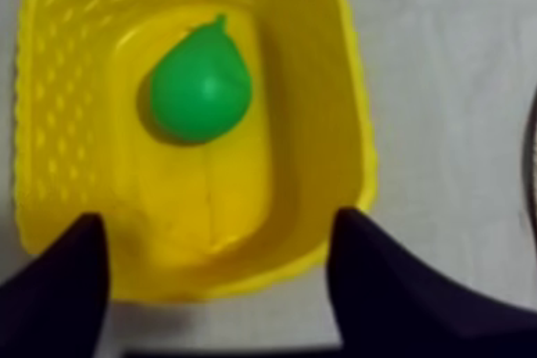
The physical width of the smooth green toy pear at <200, 78> comes out to 6.7 centimetres.
Measured from the camera, the smooth green toy pear at <200, 78> is 33.5 centimetres away.
